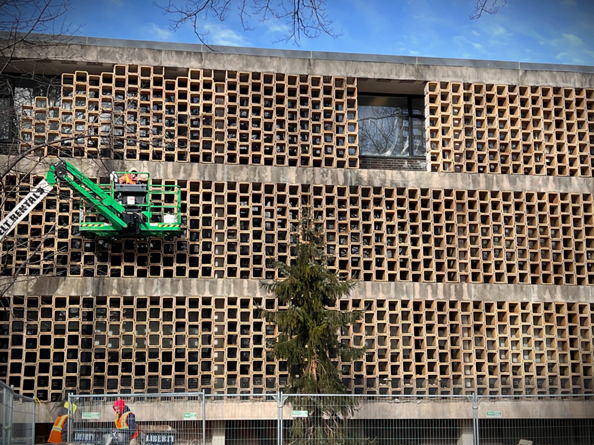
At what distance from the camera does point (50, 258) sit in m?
22.6

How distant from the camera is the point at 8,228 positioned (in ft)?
71.0

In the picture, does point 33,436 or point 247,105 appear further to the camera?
point 247,105

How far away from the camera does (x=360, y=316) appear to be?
17.4 metres

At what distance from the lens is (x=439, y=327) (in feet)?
78.5

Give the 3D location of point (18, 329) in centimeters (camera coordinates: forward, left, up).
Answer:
(2221, 827, -319)

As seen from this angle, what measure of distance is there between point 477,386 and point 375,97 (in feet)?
34.2

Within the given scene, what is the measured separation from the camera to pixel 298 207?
2394 cm

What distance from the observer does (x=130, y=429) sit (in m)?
16.0

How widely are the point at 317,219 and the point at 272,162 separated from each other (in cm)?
241

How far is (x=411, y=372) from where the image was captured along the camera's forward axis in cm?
2337

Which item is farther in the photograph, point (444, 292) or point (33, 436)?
point (444, 292)

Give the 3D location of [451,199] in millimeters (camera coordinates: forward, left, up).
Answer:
(25014, -5117, 781)

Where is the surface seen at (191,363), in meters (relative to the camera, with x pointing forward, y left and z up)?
(22.59, 3.19, -4.23)

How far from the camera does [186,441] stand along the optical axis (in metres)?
16.9

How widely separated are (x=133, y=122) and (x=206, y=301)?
6138 mm

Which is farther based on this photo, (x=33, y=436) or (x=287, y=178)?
(x=287, y=178)

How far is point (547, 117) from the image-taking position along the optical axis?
26214mm

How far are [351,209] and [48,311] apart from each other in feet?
32.7

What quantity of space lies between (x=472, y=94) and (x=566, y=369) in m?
9.63

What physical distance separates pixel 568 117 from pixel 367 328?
10549mm
